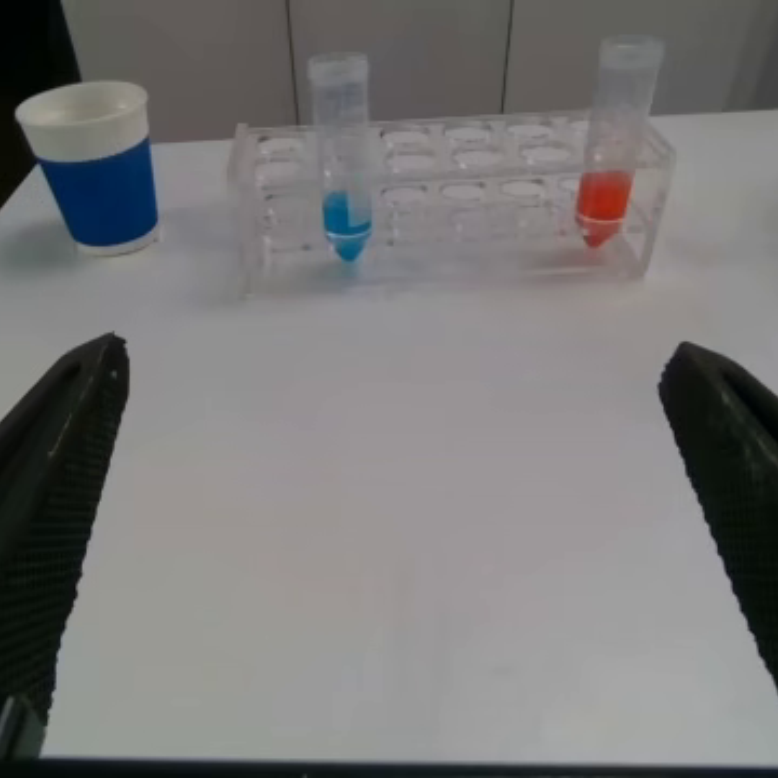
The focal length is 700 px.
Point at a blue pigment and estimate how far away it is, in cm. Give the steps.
Pixel: (349, 236)
Edges: (325, 206), (361, 245)
Apparent size = sqrt((361 - 325)^2 + (245 - 206)^2) = 53 px
Real size ≈ 3.0 cm
Distance = focal length * real size / apparent size = 700 * 3.0 / 53 = 39.6 cm
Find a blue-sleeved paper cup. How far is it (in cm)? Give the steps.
Pixel: (109, 184)
Edges: (79, 85), (95, 253)
Apparent size = sqrt((95 - 79)^2 + (253 - 85)^2) = 169 px
Real size ≈ 10.6 cm
Distance = focal length * real size / apparent size = 700 * 10.6 / 169 = 43.9 cm
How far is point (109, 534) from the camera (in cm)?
28.9
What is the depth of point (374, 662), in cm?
24.1
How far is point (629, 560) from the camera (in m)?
0.265
